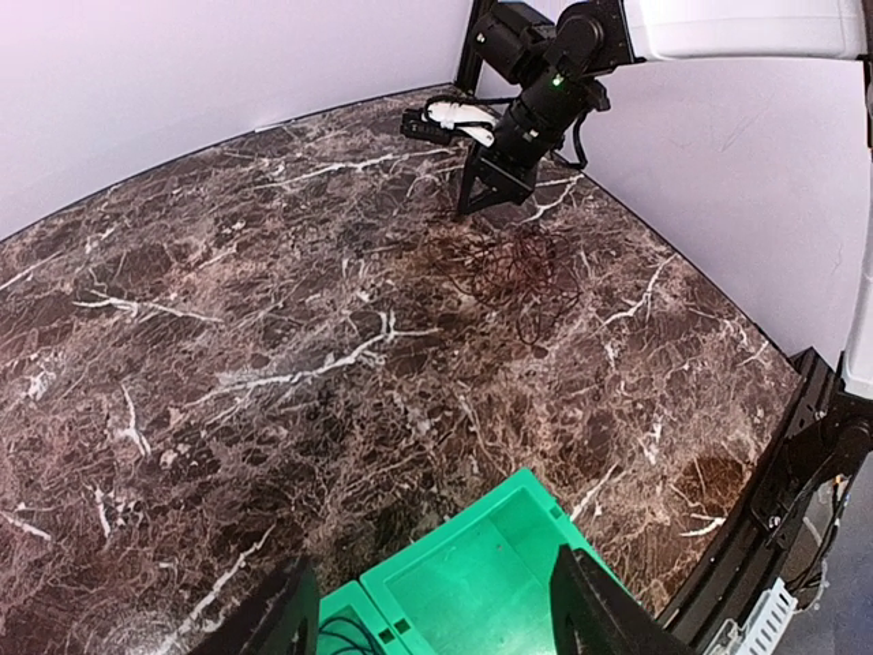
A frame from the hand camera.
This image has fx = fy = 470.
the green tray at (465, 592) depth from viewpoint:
287 mm.
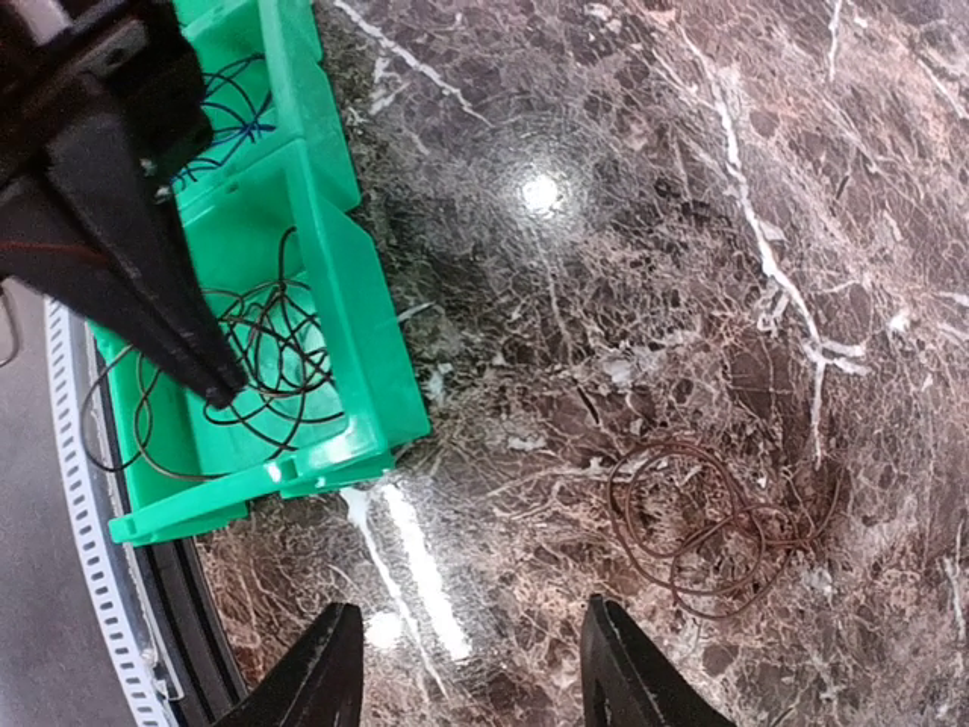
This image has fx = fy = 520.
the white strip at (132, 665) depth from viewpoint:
256 mm.
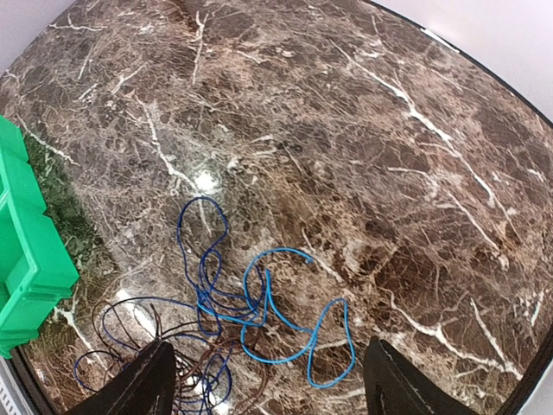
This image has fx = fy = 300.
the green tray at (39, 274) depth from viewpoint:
222 mm.
